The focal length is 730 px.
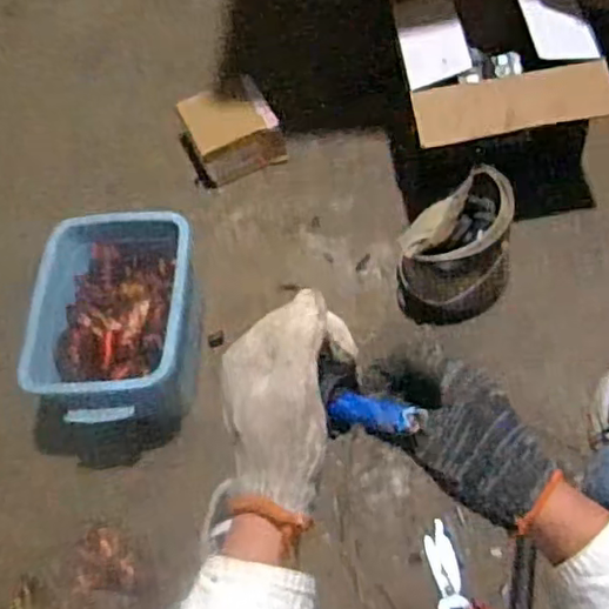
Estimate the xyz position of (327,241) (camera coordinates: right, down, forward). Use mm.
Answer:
(39, -99, 1165)

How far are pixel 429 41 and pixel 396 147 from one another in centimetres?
20.6

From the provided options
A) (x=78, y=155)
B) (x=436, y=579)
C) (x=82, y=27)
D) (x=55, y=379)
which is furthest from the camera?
(x=82, y=27)

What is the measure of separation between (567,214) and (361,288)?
33.6 cm

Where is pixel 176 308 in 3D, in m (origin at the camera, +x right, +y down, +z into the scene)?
(-0.165, 0.006, 0.995)

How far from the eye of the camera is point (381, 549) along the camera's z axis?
2.983ft

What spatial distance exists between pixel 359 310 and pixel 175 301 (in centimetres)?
27.9

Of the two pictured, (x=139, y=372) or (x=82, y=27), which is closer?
(x=139, y=372)

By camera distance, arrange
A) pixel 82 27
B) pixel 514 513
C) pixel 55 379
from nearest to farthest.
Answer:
pixel 514 513 → pixel 55 379 → pixel 82 27

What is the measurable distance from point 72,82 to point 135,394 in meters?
0.740

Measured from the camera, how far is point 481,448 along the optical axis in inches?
15.70

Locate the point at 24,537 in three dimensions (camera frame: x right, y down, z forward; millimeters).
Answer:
(-356, 301, 981)

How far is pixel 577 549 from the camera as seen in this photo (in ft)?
1.261

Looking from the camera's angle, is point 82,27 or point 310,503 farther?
point 82,27

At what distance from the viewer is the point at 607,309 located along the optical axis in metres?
1.043

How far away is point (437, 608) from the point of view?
868mm

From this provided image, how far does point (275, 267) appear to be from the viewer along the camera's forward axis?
116.7 centimetres

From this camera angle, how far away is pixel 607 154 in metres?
1.097

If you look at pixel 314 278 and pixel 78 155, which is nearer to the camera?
pixel 314 278

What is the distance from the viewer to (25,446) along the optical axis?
1078 mm

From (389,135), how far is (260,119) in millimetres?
208

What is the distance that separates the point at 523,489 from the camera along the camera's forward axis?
1.293ft

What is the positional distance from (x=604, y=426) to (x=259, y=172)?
699mm
